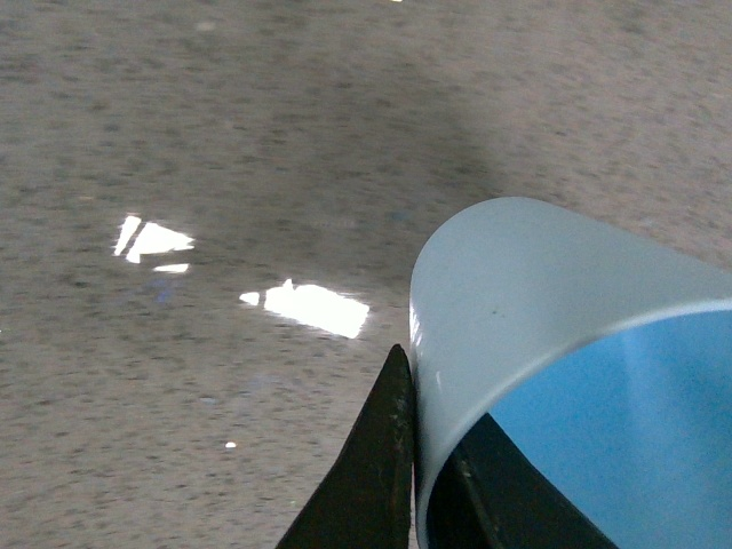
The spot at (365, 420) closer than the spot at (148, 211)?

Yes

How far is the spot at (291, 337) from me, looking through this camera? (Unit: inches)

I'd estimate 6.9 inches.

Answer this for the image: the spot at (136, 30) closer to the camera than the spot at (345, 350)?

Yes

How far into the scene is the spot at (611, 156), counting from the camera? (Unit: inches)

7.6 inches, roughly.

